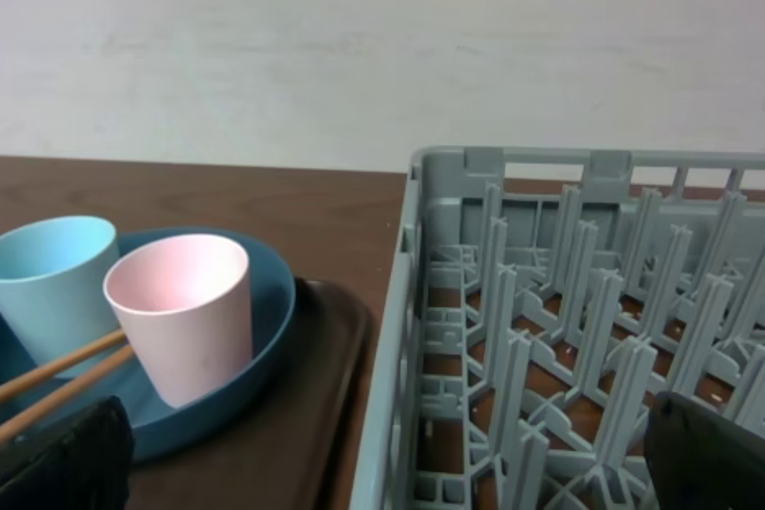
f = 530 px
For someone looking through this camera's viewfinder, is the pinkish-white cup at [178, 281] on their right or left?
left
To spot the pinkish-white cup at [178, 281] near the end of an edge-to-edge sweep of the photo, should the sweep begin at the right or left edge?
right
